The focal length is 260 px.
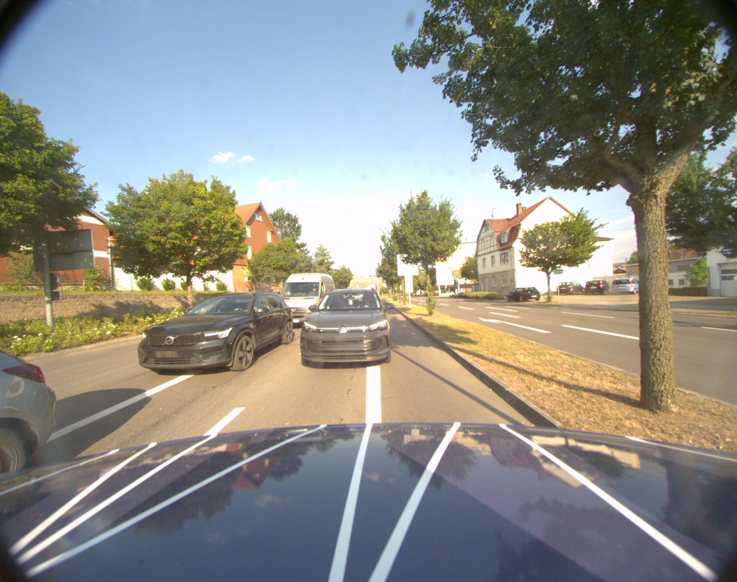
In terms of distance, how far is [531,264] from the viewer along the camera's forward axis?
24461 millimetres

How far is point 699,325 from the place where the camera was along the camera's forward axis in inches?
378

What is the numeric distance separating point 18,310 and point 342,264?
41087mm

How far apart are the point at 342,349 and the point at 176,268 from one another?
14154 millimetres

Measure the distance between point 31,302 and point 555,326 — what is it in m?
26.6

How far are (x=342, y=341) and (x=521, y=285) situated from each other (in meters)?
34.0

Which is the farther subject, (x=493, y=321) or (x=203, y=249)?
(x=203, y=249)

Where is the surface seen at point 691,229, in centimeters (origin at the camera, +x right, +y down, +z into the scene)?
(1474, -294, 1185)

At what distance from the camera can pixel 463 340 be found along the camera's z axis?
7.61 m

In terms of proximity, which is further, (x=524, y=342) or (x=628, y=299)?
(x=628, y=299)

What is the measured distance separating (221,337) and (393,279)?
29434mm

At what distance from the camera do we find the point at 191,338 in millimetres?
4665

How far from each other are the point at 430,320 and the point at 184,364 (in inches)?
404

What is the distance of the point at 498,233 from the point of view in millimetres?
36398

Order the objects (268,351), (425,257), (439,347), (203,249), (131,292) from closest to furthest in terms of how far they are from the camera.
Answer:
(439,347), (268,351), (425,257), (203,249), (131,292)

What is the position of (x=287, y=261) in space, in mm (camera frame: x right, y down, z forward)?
(-7767, -3125, 24534)

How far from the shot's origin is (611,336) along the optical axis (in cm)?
814

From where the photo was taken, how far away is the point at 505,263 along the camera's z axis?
34.9 meters

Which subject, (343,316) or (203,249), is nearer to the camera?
(343,316)

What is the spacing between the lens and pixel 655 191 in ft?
7.94

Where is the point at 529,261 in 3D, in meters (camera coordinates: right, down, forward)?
(14.94, -3.03, 24.18)

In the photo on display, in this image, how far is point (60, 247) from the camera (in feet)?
30.5

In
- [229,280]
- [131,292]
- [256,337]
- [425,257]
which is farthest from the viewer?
[229,280]
